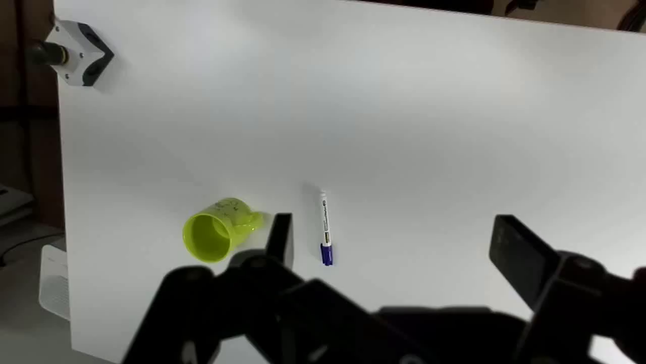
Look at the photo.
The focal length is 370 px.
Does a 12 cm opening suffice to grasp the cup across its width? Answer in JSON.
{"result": true}
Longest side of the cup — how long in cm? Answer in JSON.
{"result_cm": 12}
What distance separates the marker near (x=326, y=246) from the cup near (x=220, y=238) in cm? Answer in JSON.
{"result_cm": 19}
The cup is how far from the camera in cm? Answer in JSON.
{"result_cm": 67}
